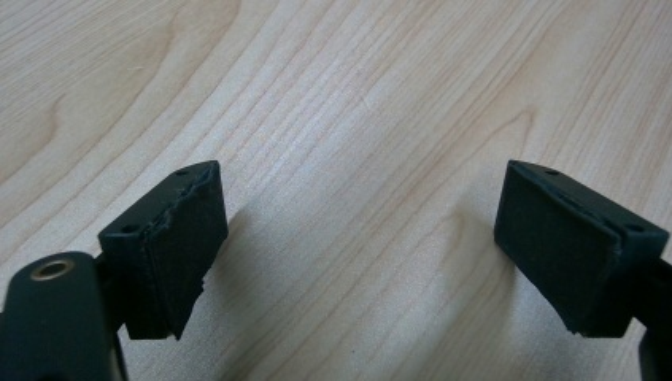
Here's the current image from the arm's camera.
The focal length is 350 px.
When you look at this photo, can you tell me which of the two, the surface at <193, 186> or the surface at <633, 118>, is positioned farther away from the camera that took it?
I think the surface at <633, 118>.

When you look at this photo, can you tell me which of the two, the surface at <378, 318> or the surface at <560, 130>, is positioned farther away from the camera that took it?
I think the surface at <560, 130>.

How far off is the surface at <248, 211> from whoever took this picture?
107 mm.

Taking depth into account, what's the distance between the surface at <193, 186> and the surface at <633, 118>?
It's about 145 mm.

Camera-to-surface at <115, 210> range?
107 mm, roughly.

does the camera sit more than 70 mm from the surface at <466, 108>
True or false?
True.

